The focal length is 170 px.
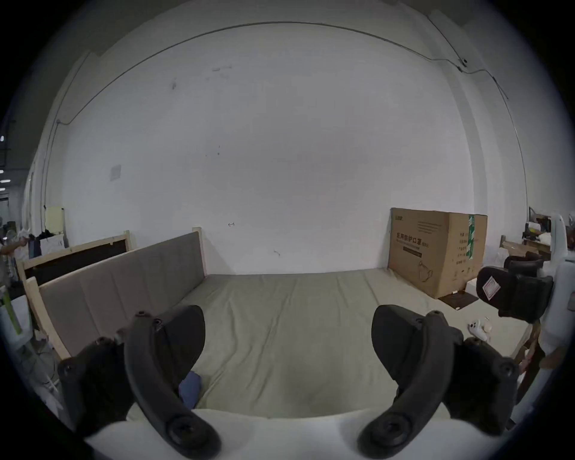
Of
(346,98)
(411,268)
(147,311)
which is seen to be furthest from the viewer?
(346,98)

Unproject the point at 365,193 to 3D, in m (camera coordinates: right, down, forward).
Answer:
(0.589, -0.287, 1.186)

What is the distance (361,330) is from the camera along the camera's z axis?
1.908 feet

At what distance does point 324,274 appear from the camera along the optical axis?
3.952 feet

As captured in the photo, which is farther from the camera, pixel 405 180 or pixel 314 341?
pixel 405 180

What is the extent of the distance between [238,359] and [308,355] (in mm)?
240

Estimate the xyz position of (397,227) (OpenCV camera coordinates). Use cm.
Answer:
(84.3, -2.4, 114.1)

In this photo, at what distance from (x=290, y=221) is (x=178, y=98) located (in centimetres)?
154.9

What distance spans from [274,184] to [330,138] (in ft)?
1.798

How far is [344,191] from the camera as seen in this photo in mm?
1184

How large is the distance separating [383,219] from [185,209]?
1561 mm

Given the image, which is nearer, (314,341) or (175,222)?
(314,341)

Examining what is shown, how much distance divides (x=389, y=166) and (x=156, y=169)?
6.366ft

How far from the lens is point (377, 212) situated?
3.961ft

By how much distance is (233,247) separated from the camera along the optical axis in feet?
4.027

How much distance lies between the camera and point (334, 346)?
1.682 ft

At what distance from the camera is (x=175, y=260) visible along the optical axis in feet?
2.735

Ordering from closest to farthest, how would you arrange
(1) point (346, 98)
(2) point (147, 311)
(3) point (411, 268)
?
1. (2) point (147, 311)
2. (3) point (411, 268)
3. (1) point (346, 98)

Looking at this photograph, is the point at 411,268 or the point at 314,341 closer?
the point at 314,341

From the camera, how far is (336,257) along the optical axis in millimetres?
1249

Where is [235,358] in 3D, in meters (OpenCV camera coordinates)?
(-0.180, 0.435, 0.460)

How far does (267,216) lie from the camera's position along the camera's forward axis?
3.939 ft

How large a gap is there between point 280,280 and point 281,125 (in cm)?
111.5
